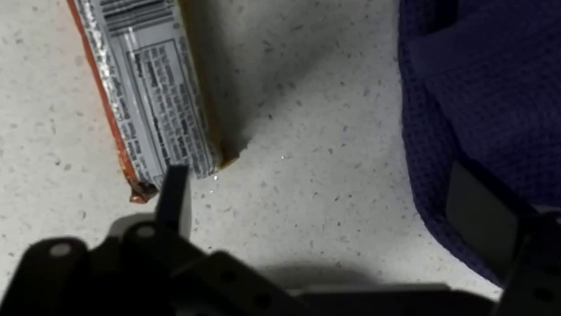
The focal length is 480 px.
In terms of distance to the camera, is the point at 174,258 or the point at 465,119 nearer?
the point at 174,258

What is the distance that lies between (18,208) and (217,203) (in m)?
0.087

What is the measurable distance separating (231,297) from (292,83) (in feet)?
0.460

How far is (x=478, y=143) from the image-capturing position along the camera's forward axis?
0.708 ft

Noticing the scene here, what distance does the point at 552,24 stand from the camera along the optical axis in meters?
0.163

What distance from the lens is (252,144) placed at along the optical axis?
21.8 cm

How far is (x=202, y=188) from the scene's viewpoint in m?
0.220

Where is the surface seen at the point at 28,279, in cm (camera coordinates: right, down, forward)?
(-5.0, 2.4, 9.2)

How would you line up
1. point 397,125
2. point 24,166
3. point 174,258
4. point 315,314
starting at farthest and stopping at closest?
point 397,125
point 24,166
point 174,258
point 315,314

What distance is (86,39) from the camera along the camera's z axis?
16.0cm

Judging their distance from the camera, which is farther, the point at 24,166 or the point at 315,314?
the point at 24,166

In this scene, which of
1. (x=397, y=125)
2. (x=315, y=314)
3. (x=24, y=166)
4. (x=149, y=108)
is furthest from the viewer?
(x=397, y=125)

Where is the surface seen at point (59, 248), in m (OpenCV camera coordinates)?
(-0.048, 0.020, 0.103)

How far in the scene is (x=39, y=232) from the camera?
206 mm

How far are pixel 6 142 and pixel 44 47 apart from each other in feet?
0.142

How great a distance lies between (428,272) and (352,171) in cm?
7.9

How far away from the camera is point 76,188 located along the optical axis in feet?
0.668

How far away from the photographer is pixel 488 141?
0.213 metres

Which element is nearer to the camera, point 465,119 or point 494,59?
point 494,59

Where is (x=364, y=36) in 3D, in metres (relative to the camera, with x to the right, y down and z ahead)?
(0.037, -0.053, 0.214)

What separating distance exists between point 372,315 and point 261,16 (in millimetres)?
140

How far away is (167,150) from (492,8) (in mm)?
124

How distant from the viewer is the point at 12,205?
7.83 inches
